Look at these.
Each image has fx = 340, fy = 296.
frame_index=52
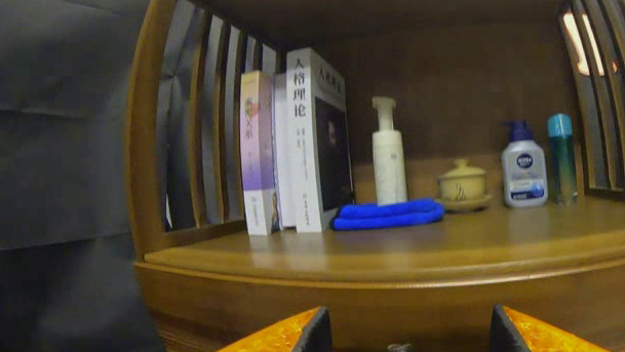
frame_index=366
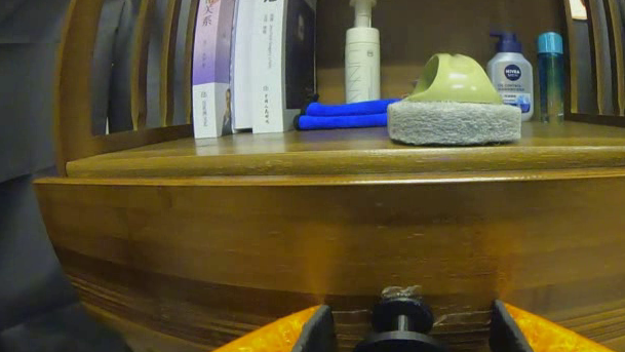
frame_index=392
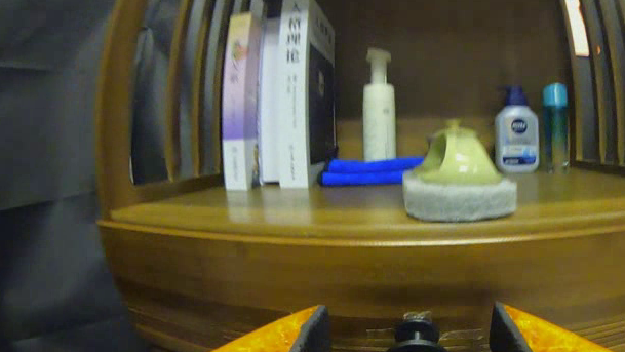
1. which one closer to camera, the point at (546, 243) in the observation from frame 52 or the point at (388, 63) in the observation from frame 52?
The point at (546, 243) in the observation from frame 52
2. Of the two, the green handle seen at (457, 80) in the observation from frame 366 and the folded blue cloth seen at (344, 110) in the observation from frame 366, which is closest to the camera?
The green handle
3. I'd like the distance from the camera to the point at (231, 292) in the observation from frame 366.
6 inches
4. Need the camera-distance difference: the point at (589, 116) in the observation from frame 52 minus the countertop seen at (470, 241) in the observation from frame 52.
5 inches
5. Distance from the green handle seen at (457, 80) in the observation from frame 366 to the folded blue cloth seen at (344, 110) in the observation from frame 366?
7 inches
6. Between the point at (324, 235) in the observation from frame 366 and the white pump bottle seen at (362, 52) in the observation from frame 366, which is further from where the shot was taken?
The white pump bottle seen at (362, 52) in the observation from frame 366
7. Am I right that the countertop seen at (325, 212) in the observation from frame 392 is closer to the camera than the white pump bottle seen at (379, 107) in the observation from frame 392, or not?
Yes
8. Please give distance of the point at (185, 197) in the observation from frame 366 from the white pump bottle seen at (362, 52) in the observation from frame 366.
12 inches
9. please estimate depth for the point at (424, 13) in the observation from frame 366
17 inches
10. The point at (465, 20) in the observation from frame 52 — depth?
19 inches
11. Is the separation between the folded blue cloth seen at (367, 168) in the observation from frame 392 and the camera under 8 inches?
No
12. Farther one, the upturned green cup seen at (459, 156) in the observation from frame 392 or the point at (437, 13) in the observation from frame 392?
The point at (437, 13) in the observation from frame 392
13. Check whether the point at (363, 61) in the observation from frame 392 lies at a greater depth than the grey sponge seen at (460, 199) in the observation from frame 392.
Yes
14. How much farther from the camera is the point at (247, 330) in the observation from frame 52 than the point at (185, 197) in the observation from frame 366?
4 inches
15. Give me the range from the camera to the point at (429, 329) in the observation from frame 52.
7 inches
